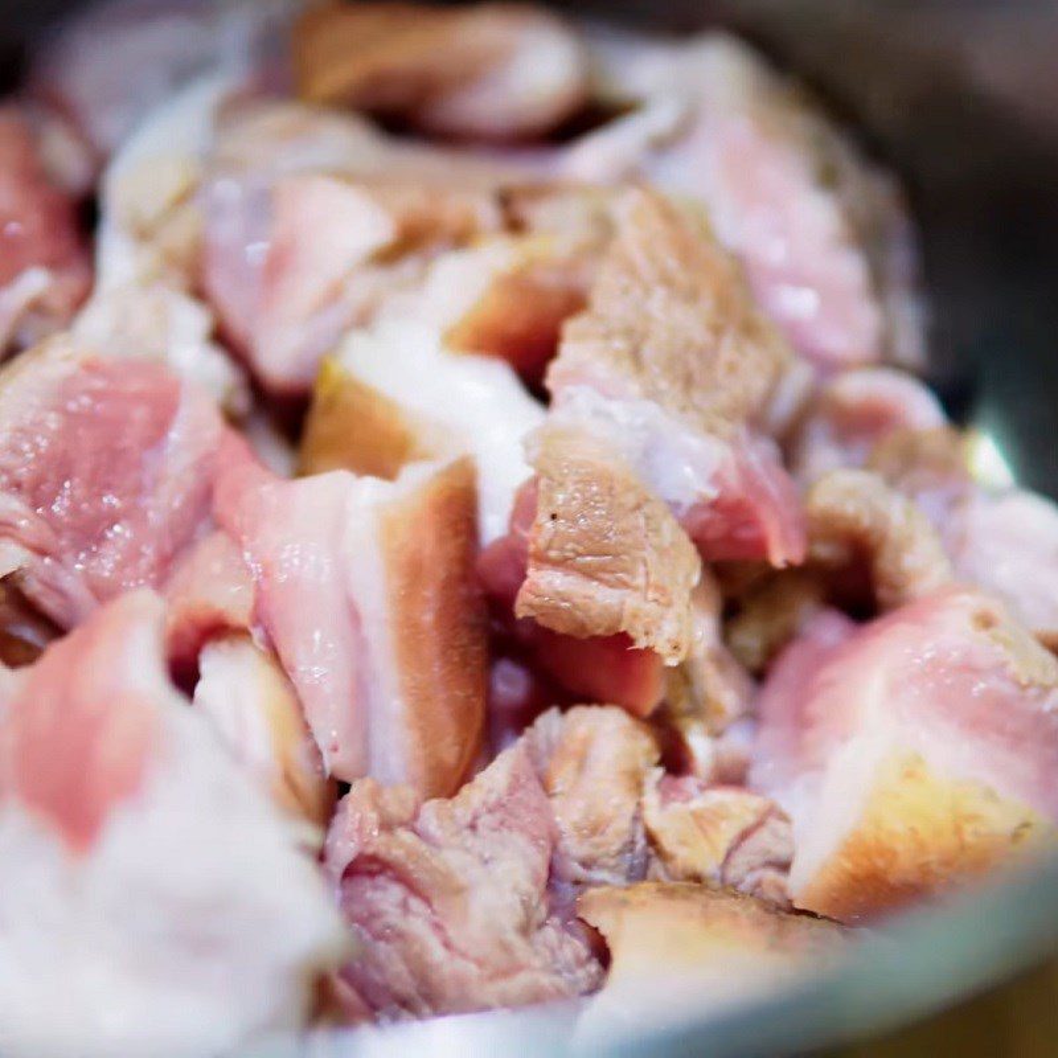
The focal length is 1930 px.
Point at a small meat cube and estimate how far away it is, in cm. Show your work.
Location: (369, 610)
Edge pixels: (240, 443), (448, 792)
Span in the image = √((448 - 240)² + (792 - 443)²) = 406 px
True span ≈ 4.0 cm
Depth = focal length × true span / span in the image = 1930 × 4.0 / 406 = 19.0 cm
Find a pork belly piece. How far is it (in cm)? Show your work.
Location: (683, 382)
Edge pixels: (619, 208), (749, 557)
Span in the image = √((749 - 619)² + (557 - 208)²) = 372 px
True span ≈ 3.9 cm
Depth = focal length × true span / span in the image = 1930 × 3.9 / 372 = 20.2 cm
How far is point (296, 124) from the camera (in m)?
0.24
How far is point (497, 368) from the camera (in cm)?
21.0
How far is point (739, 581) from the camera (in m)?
0.21
